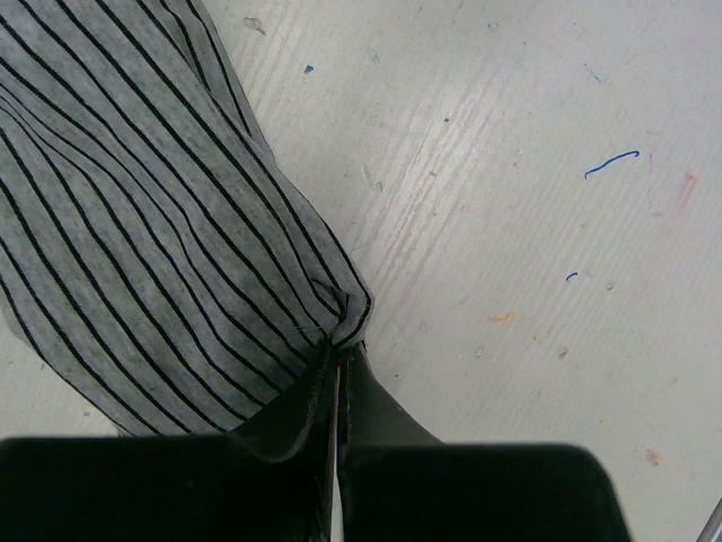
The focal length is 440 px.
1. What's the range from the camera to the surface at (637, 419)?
The camera is 18.7 centimetres from the surface at (637, 419).
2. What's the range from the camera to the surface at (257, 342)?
The camera is 14.3 centimetres from the surface at (257, 342).
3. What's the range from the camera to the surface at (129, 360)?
The camera is 13.5 centimetres from the surface at (129, 360).
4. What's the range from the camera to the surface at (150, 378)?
The camera is 13.8 centimetres from the surface at (150, 378).
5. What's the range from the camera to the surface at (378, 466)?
The camera is 3.2 centimetres from the surface at (378, 466).
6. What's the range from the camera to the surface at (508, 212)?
The camera is 15.8 centimetres from the surface at (508, 212).
